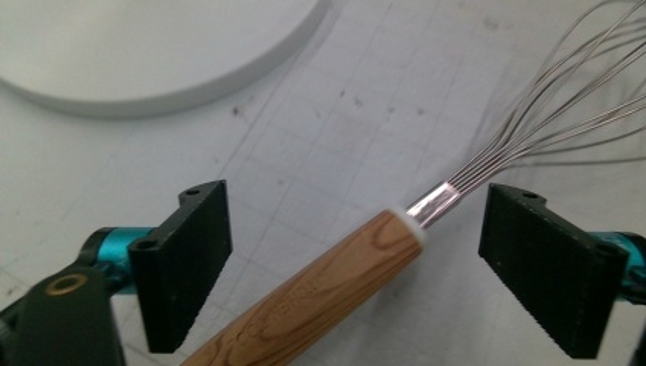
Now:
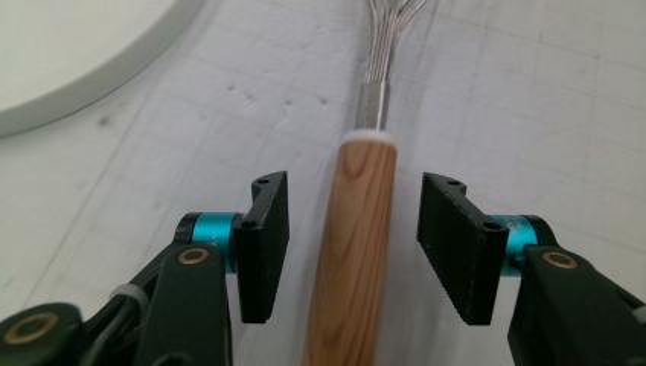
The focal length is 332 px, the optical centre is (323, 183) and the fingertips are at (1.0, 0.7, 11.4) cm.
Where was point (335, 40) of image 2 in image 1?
[430, 63]
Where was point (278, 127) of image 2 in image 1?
[382, 129]
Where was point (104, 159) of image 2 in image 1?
[236, 141]
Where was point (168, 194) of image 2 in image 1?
[289, 175]
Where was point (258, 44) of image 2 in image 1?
[365, 61]
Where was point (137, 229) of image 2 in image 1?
[263, 201]
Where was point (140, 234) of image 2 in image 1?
[266, 205]
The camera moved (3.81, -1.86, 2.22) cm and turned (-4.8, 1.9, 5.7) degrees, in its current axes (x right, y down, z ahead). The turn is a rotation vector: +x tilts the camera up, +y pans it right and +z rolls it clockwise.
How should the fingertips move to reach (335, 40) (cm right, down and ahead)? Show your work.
In image 1: (430, 63)
Lens distortion: small
Corrected for the turn = (430, 63) rotated by (4.8, -1.9, -5.7) degrees = (407, 22)
Shift in x = 407 - 335 = 72 px
Pixels from centre = 407 - 323 = 84 px
Depth = (focal length * move right - pixels from centre * move ahead) / shift = (332 * 3.81 - 84 * 2.22) / 72 = (1264.92 - 186.48) / 72 = 1078.44 / 72 = 15.0 cm
Right of the camera = (x - centre x) * depth / focal length = (335 - 323) * 15.0 / 332 = 0.5 cm
Down from the camera = (y - centre y) * depth / focal length = (40 - 183) * 15.0 / 332 = -6.5 cm
From the fingertips = (right, down, depth) - fingertips = (0.5, -6.5, 15.0) - (1.0, 0.7, 11.4) = (-0.5, -7.2, 3.6) cm
If I closed now, would that point be between the fingertips? no
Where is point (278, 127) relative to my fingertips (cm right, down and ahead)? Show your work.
In image 1: (382, 129)
Lens distortion: small
Corrected for the turn = (382, 129) rotated by (4.8, -1.9, -5.7) degrees = (365, 95)
Shift in x = 365 - 278 = 87 px
Pixels from centre = 365 - 323 = 42 px
Depth = (focal length * move right - pixels from centre * move ahead) / shift = (332 * 3.81 - 42 * 2.22) / 87 = (1264.92 - 93.24) / 87 = 1171.68 / 87 = 13.5 cm
Right of the camera = (x - centre x) * depth / focal length = (278 - 323) * 13.5 / 332 = -1.8 cm
Down from the camera = (y - centre y) * depth / focal length = (127 - 183) * 13.5 / 332 = -2.3 cm
From the fingertips = (right, down, depth) - fingertips = (-1.8, -2.3, 13.5) - (1.0, 0.7, 11.4) = (-2.8, -3.0, 2.1) cm
If I closed now, would that point be between the fingertips? no
